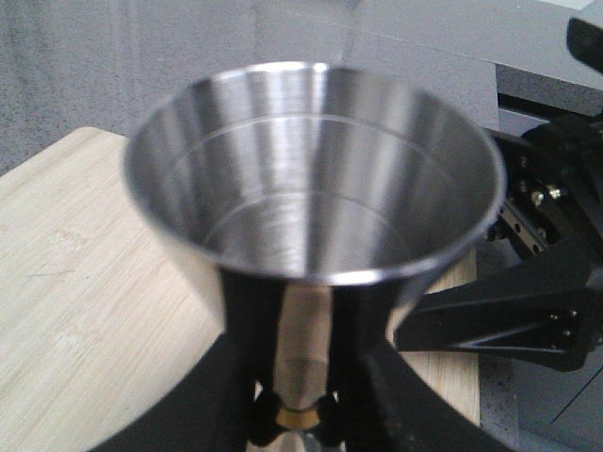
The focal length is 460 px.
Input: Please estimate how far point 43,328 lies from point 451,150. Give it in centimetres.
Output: 18.7 cm
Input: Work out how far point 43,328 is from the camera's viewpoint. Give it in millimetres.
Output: 197 mm
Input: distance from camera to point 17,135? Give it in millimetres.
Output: 340 mm
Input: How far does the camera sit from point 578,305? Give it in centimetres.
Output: 16.7 cm
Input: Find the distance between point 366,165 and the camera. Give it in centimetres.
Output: 10.1 cm
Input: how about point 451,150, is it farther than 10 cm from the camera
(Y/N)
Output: N
